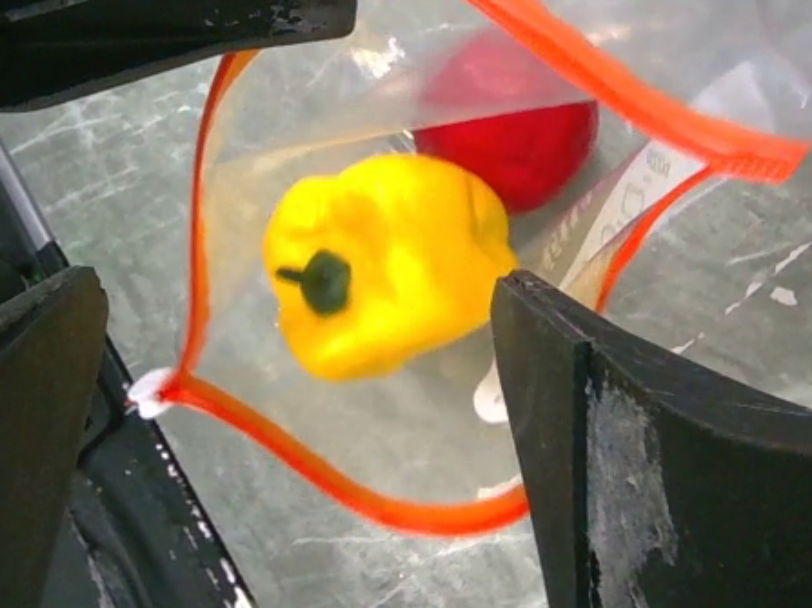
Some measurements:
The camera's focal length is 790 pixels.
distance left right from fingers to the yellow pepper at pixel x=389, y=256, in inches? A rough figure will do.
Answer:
right by 1 inch
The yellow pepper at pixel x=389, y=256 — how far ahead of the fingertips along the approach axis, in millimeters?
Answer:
59 millimeters
